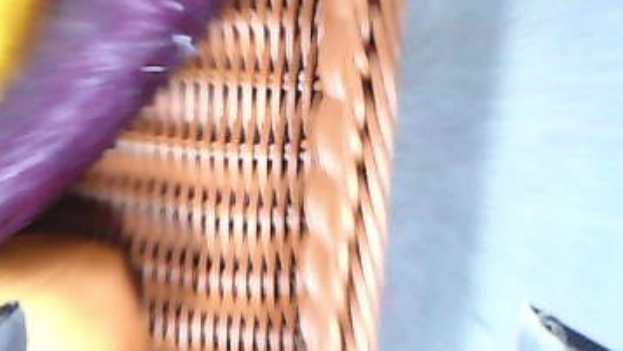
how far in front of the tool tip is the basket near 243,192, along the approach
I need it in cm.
About 12.8 cm along the axis.

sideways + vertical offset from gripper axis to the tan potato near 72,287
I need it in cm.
It's 6.5 cm to the left and 4.7 cm down in the gripper's frame.

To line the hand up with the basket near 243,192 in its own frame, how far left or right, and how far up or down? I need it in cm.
To center the basket near 243,192 on the tool axis, the gripper moves 1.4 cm to the left and 3.0 cm down.

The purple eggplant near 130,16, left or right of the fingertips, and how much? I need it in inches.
Just about 1.6 in to the left.

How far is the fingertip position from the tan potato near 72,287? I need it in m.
Something like 0.125 m.

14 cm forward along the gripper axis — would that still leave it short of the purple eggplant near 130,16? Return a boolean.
false

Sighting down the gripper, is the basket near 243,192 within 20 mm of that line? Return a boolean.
false

